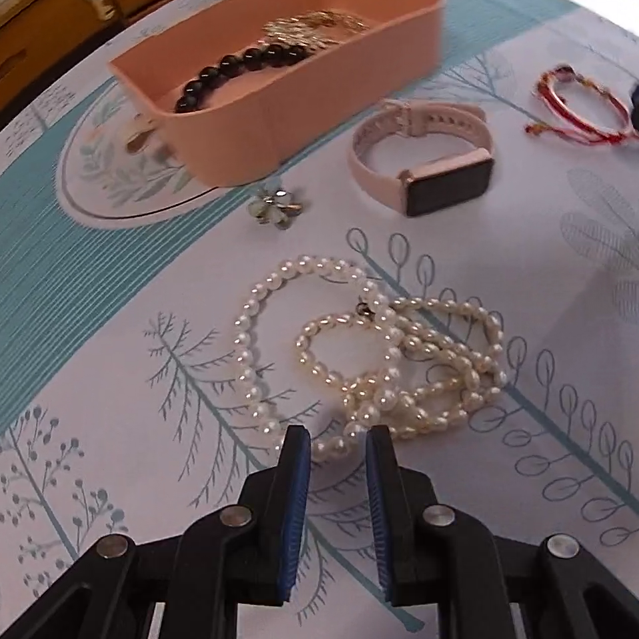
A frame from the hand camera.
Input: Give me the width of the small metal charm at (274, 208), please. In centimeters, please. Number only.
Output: 1.9
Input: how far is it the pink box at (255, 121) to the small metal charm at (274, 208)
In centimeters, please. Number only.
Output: 4.0
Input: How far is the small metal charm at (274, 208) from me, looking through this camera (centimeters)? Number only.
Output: 16.8
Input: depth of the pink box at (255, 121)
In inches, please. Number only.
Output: 6.2
